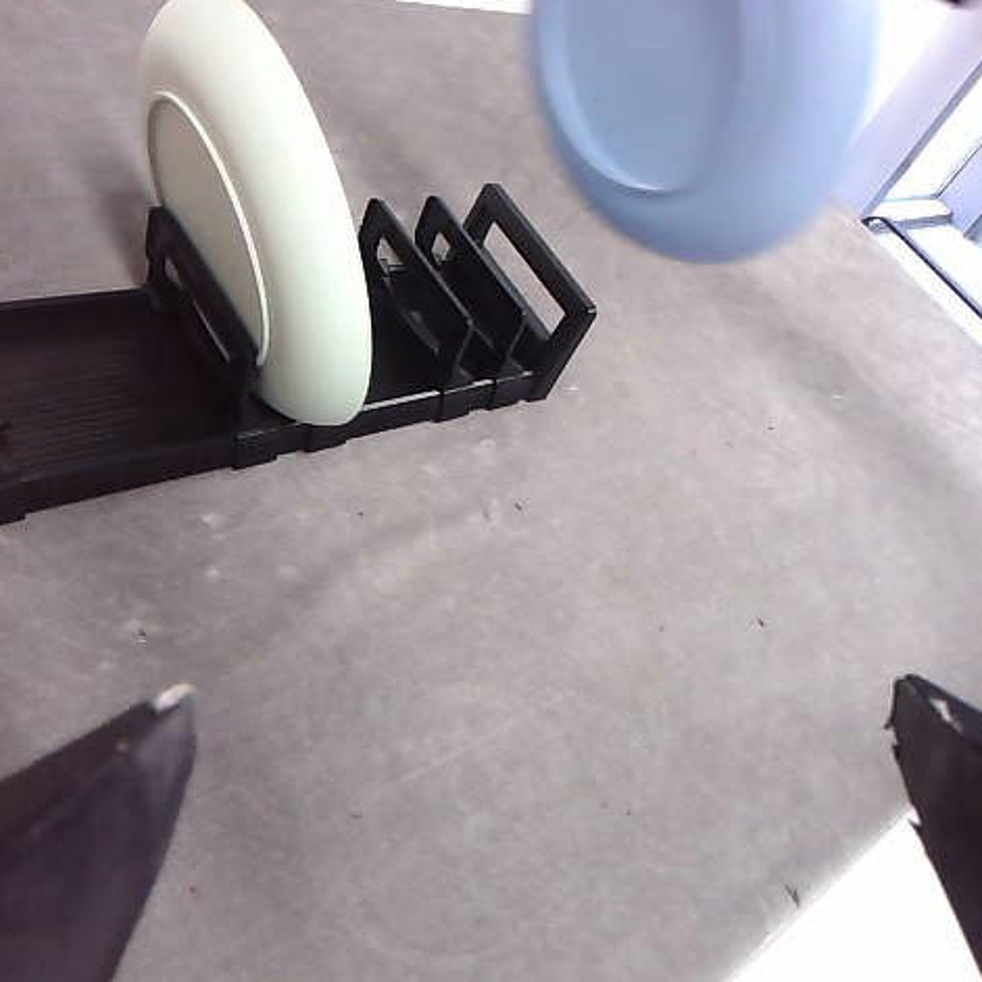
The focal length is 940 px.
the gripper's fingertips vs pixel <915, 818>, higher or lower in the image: Higher.
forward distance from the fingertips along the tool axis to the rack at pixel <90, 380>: 14.2 in.
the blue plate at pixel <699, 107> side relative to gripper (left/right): Right.
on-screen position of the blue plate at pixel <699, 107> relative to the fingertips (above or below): Above.
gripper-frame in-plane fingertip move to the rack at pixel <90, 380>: Left 9.1 in, then down 1.9 in.
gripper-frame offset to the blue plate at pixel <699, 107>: Right 2.2 in, then up 3.1 in, then forward 10.5 in.
